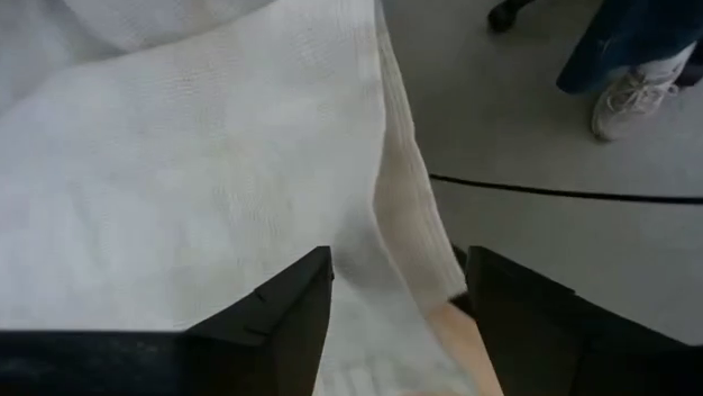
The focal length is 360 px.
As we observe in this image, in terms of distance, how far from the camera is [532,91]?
0.848 metres

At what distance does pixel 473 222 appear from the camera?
2.738 feet

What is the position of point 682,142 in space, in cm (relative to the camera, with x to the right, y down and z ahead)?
(71.3, -12.0, 76.8)

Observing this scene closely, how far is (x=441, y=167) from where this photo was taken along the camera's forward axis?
0.864 metres

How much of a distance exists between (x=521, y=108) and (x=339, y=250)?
0.844m

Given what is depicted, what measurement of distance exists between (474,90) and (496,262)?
876 millimetres

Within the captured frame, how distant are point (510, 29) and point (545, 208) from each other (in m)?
0.442

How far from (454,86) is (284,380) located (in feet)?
3.004

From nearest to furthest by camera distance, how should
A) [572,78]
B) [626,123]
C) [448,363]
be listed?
[448,363] → [572,78] → [626,123]

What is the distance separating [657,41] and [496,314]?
669 mm

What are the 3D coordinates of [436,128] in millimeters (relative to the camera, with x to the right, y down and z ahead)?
(206, -167, 880)

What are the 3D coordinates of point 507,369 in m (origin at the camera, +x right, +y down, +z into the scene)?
(0.035, 0.038, 0.080)

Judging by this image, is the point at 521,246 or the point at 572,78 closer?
the point at 572,78

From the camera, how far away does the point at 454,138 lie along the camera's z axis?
86.8cm

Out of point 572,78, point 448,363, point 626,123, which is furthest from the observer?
point 626,123

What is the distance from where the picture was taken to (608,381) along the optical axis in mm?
50

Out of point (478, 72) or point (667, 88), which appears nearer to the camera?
point (667, 88)

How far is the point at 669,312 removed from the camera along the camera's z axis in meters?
0.724

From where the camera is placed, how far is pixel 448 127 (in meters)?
0.874

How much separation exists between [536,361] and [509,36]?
0.978 m

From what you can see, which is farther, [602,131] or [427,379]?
[602,131]

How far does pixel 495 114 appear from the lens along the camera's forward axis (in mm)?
857

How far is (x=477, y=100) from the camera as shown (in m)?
0.871
